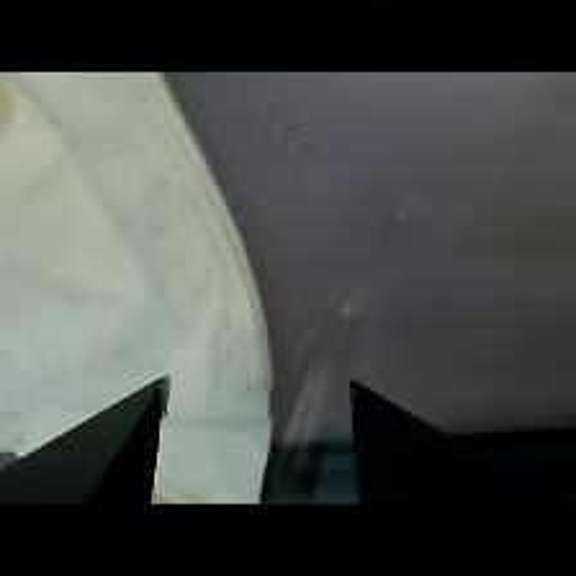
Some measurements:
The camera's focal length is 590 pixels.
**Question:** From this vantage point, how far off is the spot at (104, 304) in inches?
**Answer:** 11.8

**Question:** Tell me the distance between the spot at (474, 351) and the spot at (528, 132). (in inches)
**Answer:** 3.1

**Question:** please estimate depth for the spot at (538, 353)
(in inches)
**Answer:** 7.9

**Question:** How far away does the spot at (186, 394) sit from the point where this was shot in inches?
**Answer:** 12.1

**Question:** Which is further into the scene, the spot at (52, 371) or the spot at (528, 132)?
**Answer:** spot at (52, 371)

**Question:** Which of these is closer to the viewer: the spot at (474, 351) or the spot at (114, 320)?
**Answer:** spot at (474, 351)

